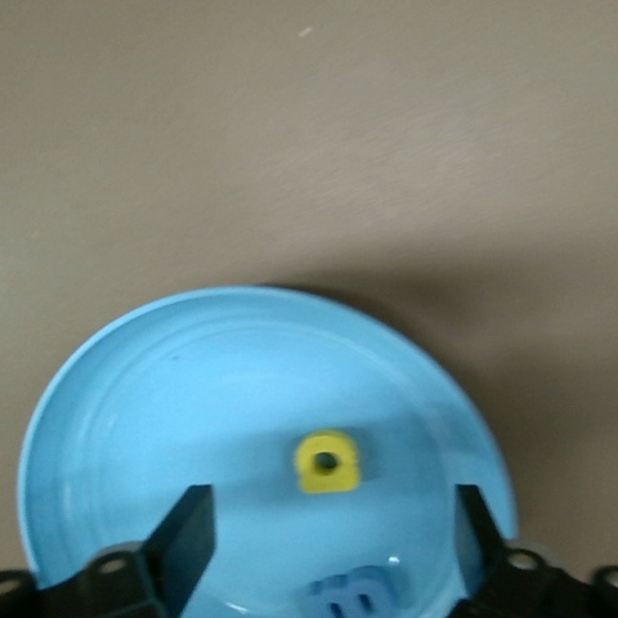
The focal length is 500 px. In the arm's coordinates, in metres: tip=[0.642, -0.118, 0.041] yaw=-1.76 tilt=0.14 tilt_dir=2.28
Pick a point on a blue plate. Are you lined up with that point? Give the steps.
Blue plate: pixel (79, 425)
Spot straight below the gripper: (349, 448)
Offset right in the picture ≈ -0.112 m
Offset up in the picture ≈ 0.010 m
Picture right, in the arm's axes = (cos(yaw), sin(yaw)) = (cos(-1.76), sin(-1.76)) = (-0.188, -0.982)
Picture up, in the arm's axes = (-sin(yaw), cos(yaw)) = (0.982, -0.188)
Move = offset right × picture right + offset up × picture up = -0.112 × (-0.188, -0.982) + 0.010 × (0.982, -0.188) = (0.031, 0.108) m
Goal = tip + move = (0.642, -0.118) + (0.031, 0.108) = (0.673, -0.010) m
Length of the move = √(0.031² + 0.108²) = 0.112 m
Lined up (within 0.02 m)? 0.112 ≥ 0.02, so no
